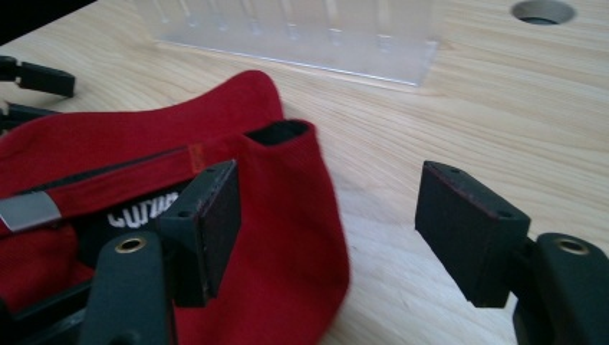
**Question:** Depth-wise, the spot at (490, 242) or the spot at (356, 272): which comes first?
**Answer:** The spot at (490, 242)

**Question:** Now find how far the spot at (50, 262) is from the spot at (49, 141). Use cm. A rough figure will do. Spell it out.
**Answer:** Ten centimetres

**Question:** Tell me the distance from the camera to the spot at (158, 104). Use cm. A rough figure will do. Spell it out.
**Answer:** Twenty-eight centimetres

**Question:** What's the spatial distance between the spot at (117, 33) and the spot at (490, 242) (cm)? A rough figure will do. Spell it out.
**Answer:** Forty-five centimetres

